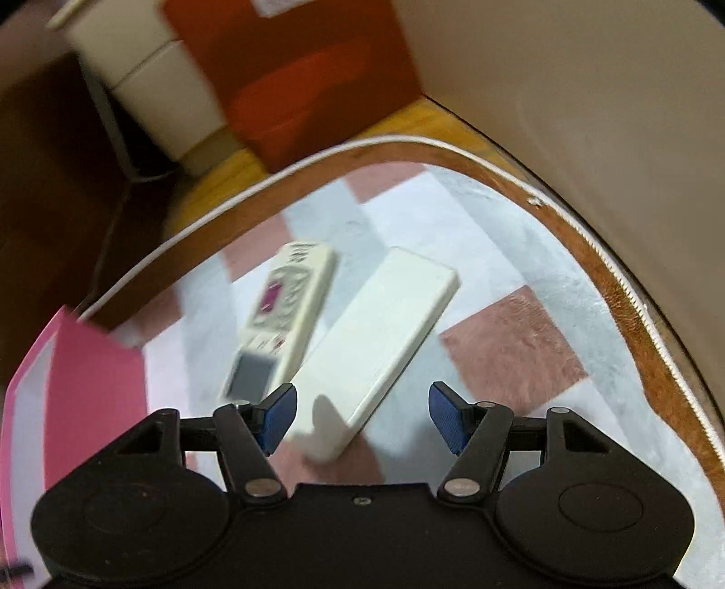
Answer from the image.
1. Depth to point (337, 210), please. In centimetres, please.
roughly 28.2 centimetres
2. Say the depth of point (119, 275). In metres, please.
roughly 0.312 metres
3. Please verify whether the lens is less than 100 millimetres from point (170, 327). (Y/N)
N
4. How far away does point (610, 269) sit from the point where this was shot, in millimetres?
roughly 176 millimetres
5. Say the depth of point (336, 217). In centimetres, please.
roughly 27.8 centimetres
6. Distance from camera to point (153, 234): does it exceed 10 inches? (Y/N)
Y
